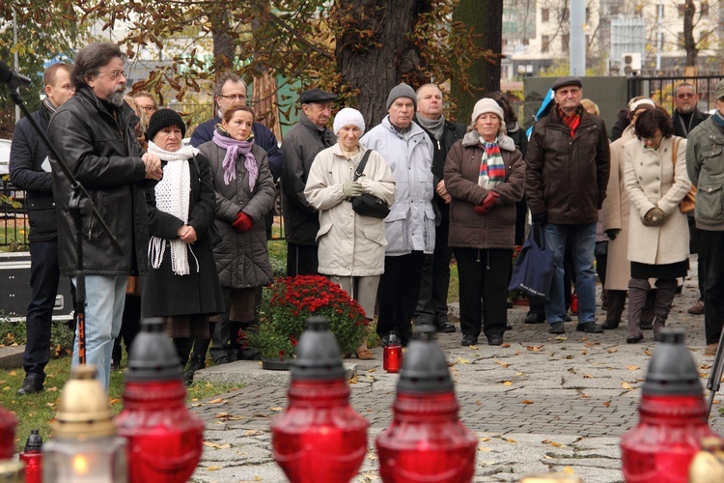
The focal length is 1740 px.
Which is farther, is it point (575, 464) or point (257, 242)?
point (257, 242)

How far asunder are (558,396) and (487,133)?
4.35m

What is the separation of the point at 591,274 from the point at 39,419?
7517mm

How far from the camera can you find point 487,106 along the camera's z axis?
1581 centimetres

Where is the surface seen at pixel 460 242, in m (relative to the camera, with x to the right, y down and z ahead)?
(0.89, 0.01, 15.71)

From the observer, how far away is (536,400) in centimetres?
1170

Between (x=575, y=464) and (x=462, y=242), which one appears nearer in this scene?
(x=575, y=464)

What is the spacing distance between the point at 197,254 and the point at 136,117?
2089 millimetres

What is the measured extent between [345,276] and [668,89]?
20.8m

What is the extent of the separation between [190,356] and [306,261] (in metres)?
2.03

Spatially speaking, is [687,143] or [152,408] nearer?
[152,408]

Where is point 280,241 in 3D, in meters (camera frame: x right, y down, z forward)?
(-1.35, -0.01, 28.94)

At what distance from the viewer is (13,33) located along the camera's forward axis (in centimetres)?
2184

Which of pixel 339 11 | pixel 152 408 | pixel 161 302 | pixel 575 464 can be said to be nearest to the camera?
pixel 152 408

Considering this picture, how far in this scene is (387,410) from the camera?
11.0 metres

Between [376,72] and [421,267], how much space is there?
3201 millimetres

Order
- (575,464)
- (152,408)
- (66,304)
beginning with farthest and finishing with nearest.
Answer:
(66,304), (575,464), (152,408)

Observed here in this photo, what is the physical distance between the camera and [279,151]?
50.7 feet

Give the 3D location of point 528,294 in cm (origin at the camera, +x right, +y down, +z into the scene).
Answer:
(163, 52, 1709)

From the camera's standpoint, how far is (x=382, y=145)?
15.5 m

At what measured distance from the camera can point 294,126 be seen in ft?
52.0

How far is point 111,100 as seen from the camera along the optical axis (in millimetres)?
10050

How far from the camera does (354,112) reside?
14.7m
